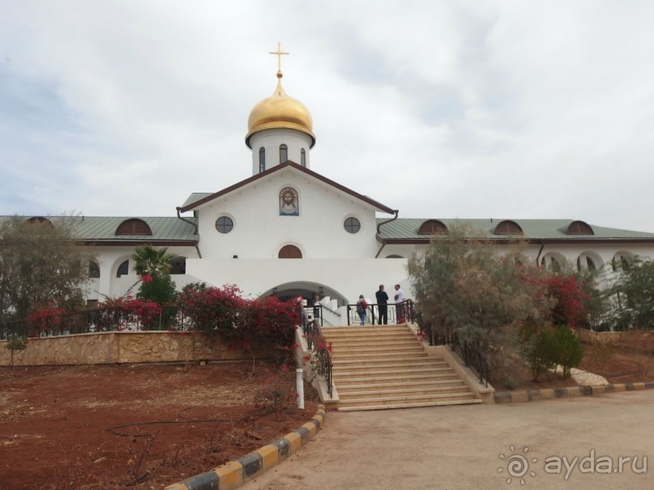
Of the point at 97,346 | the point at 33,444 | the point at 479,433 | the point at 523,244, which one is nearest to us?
the point at 33,444

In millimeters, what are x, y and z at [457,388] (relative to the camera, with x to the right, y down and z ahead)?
(2822, 3103, 11008)

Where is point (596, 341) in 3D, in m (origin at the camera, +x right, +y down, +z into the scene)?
(8.75, 3.13, 16.50)

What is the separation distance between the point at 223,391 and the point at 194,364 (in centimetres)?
321

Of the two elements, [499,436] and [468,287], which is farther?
[468,287]

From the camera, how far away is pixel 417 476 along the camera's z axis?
5043mm

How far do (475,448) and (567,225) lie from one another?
25351 mm

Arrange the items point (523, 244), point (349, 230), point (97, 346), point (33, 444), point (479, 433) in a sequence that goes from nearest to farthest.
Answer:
1. point (33, 444)
2. point (479, 433)
3. point (97, 346)
4. point (523, 244)
5. point (349, 230)

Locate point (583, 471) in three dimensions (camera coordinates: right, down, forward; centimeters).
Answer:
(258, 228, 511)

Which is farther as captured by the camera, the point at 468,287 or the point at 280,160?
the point at 280,160

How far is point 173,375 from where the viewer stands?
42.0 ft

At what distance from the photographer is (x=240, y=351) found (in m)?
14.1

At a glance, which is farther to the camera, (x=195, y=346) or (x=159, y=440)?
(x=195, y=346)

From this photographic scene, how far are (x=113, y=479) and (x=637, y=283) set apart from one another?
2044 centimetres

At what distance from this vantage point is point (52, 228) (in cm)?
1961

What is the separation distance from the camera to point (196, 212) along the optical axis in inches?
953

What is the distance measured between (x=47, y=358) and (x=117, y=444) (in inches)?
418

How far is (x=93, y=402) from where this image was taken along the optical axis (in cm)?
977

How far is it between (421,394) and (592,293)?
1168 cm

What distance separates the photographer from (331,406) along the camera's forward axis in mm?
9742

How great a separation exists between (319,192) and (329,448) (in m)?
18.7

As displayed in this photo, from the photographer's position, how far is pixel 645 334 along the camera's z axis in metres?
18.1

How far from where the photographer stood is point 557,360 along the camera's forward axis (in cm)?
1194
